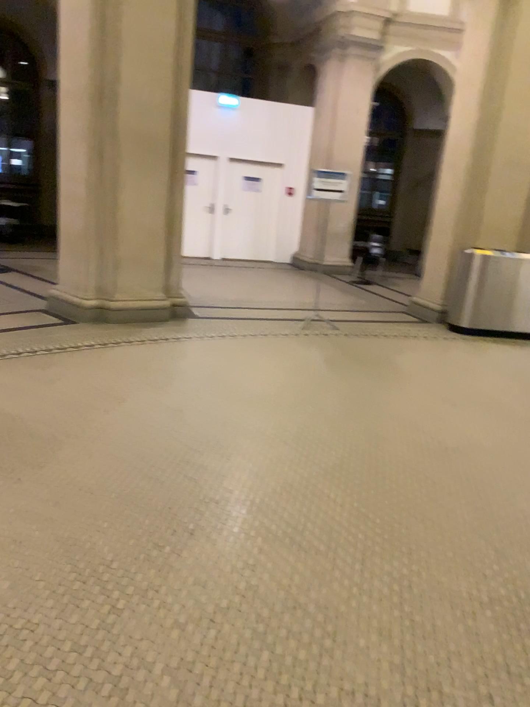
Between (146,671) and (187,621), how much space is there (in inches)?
9.6

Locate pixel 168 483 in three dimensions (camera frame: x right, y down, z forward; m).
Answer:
(-0.49, 0.70, 2.96)

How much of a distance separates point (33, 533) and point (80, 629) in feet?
2.03

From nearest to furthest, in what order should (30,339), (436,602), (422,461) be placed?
(436,602)
(422,461)
(30,339)

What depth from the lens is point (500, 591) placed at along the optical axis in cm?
240

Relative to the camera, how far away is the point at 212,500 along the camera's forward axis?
9.35ft

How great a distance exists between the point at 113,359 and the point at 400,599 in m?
3.16

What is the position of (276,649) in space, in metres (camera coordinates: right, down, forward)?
(0.04, 1.02, 1.97)

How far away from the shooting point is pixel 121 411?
149 inches

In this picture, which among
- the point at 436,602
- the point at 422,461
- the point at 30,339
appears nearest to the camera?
the point at 436,602

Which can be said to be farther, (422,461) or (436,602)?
(422,461)

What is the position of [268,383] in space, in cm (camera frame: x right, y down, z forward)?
(3, 30, 461)

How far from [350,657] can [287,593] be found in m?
0.36

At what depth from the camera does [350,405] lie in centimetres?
434

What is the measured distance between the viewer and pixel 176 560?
2.37 m

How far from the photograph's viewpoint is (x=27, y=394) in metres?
3.89

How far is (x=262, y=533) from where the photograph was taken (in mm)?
2615

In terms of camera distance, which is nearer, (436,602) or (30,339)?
(436,602)

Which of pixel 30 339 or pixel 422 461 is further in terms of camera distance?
pixel 30 339

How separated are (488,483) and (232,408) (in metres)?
1.70

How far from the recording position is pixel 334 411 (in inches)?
165

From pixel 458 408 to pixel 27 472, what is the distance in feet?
10.3

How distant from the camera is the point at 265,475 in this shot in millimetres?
3148
